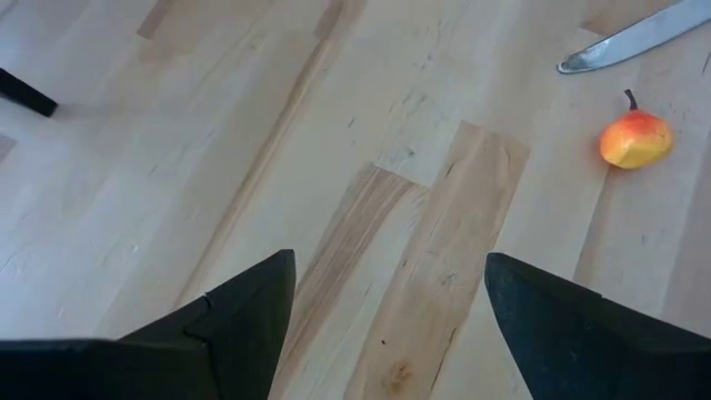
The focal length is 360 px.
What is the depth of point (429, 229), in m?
0.20
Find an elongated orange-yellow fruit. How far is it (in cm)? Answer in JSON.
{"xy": [638, 137], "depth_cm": 18.1}
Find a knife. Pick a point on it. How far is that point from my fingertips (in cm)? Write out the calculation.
Where the fingertips would meet: at (392, 266), depth ≈ 11.0 cm
Knife: at (593, 59), depth ≈ 22.0 cm
Forward = object depth - fingertip depth = 22.0 - 11.0 = 11.0 cm
Right of the fingertips ≈ 13.5 cm
Down from the fingertips ≈ -10.8 cm
Straight-line distance = sqrt(forward^2 + right^2 + down^2) = sqrt(11.0^2 + 13.5^2 + (-10.8)^2) = 20.5 cm
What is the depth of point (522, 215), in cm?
19.8
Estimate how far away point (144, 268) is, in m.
0.20
